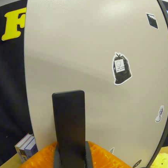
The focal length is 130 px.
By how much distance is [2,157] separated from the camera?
2.486 ft

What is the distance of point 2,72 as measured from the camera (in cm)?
73.4

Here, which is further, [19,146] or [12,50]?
[12,50]

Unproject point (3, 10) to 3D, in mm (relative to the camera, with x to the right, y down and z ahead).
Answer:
(-637, -712, 706)

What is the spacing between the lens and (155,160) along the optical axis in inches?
18.02

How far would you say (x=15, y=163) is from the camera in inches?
20.92

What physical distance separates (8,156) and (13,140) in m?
0.23

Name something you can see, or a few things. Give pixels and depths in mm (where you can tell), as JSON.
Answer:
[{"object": "door handle", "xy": [68, 131]}, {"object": "yellow plush toy", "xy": [161, 164], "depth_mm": 414}, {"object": "black sack-shaped sticker", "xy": [121, 68]}]

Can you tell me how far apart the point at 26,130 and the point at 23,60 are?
0.56 metres

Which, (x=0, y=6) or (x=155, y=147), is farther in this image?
(x=0, y=6)

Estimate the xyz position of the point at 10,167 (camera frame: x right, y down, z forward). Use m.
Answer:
(-0.414, 0.550, 0.480)

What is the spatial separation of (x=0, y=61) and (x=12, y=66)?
0.12m

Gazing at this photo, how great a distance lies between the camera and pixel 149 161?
0.32m

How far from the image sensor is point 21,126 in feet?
2.54

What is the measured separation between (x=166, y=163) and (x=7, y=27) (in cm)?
138.1

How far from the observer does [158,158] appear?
46.2 cm

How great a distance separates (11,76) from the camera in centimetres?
73.7

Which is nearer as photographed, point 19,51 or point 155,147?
point 155,147
